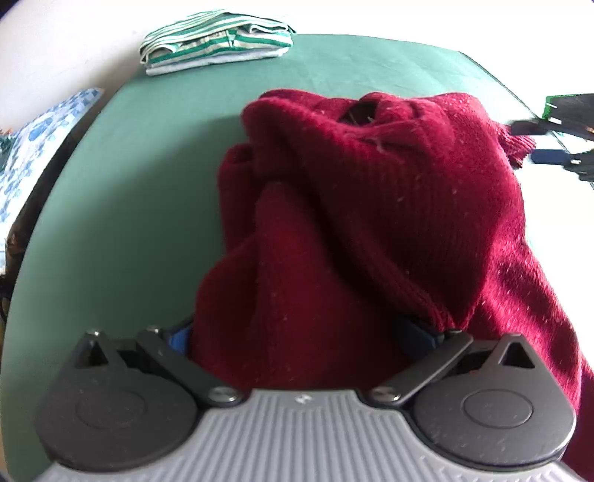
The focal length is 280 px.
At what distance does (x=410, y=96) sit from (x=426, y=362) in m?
0.367

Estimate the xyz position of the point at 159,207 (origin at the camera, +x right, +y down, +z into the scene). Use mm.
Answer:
(-120, -34, 203)

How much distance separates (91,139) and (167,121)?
11.5 cm

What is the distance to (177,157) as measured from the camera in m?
0.233

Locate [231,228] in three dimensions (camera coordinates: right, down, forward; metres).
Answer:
(-0.048, -0.014, 0.175)

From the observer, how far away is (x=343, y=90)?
1.031ft

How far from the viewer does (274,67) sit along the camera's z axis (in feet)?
1.137

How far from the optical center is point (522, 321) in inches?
5.12

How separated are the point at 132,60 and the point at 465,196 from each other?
684 millimetres

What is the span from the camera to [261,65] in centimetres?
34.9

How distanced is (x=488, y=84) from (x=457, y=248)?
0.573m

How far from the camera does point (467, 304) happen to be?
11.5 cm

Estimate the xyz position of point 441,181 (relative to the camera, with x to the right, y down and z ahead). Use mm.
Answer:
(59, -30, 109)

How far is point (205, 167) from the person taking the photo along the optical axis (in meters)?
0.227

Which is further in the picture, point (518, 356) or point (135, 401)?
point (518, 356)

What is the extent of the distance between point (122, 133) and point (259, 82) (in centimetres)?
18.9

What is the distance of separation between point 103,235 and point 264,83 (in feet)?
0.883

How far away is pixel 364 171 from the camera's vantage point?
11.4cm

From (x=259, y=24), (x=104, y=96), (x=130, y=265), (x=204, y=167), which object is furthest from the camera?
(x=104, y=96)

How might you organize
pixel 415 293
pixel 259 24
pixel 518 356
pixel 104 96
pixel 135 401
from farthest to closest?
1. pixel 104 96
2. pixel 259 24
3. pixel 415 293
4. pixel 518 356
5. pixel 135 401

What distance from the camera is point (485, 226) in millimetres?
109

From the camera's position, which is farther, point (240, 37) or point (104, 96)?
point (104, 96)

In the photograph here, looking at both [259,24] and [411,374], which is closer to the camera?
[411,374]
